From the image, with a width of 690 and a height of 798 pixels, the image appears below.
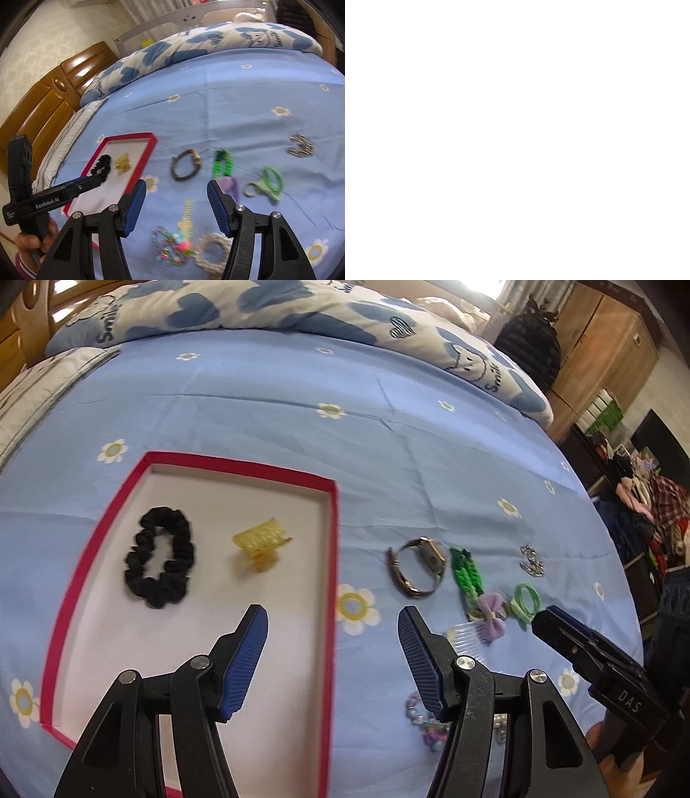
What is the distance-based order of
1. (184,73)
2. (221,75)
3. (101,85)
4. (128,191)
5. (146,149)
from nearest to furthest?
(128,191) → (146,149) → (221,75) → (184,73) → (101,85)

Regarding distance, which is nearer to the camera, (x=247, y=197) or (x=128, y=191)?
(x=247, y=197)

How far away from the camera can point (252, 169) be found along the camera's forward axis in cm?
18.7

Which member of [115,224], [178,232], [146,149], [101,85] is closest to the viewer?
[115,224]

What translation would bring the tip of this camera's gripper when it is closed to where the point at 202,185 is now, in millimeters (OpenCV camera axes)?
(43, 25, 78)

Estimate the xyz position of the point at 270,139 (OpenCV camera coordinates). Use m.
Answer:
(0.179, -0.015, 0.204)

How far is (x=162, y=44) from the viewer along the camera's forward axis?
0.664m

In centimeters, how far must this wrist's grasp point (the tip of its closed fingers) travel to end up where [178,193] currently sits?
9.3

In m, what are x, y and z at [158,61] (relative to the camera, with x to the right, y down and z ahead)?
(-0.106, -0.530, 0.688)

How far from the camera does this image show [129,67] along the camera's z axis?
721mm

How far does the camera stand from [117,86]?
0.788 meters

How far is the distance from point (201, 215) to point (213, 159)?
10.2 centimetres

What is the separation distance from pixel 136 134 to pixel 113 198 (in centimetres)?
17.3

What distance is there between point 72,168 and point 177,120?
460mm

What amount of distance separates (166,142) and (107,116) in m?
0.437

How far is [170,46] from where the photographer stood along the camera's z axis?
0.637 meters

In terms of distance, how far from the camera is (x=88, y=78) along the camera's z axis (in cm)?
99.1

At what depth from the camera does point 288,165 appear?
0.160 m

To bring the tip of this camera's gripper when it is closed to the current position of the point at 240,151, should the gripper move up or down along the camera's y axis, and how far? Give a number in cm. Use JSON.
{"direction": "up", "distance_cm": 3.1}

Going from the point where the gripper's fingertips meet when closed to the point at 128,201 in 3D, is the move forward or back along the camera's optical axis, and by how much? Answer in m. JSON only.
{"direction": "back", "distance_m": 0.048}

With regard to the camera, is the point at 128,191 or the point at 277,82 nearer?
the point at 128,191

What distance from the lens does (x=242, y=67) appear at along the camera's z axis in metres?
0.415

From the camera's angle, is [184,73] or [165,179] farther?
[184,73]

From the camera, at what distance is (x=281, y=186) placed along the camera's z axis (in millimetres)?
129

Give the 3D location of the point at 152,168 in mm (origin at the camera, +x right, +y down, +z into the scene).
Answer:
(-47, 43, 271)

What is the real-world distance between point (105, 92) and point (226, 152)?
3.042 feet

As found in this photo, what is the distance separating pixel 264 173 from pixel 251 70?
0.420 metres
